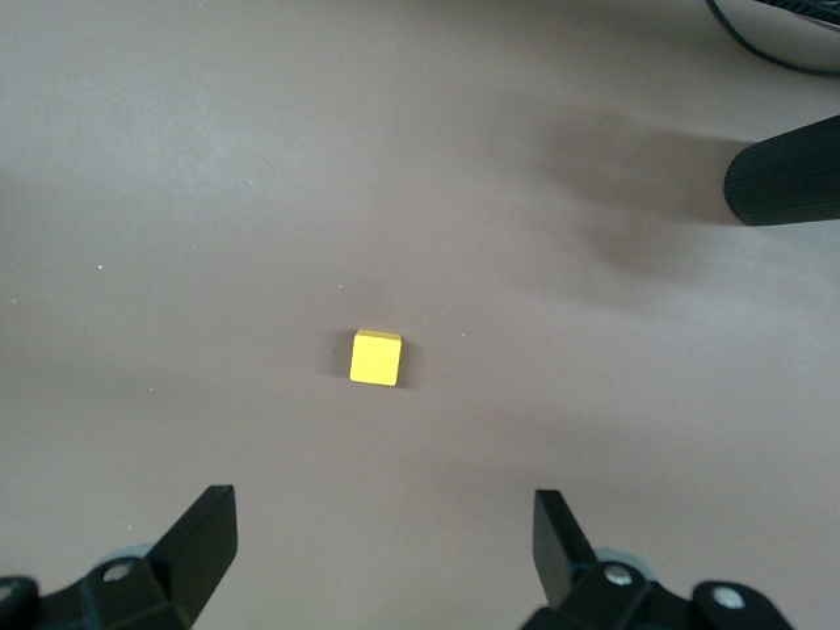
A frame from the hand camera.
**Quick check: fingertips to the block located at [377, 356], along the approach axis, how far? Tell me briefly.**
Approximately 37.4 cm.

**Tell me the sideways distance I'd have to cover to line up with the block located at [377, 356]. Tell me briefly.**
Approximately 3.4 cm to the left.

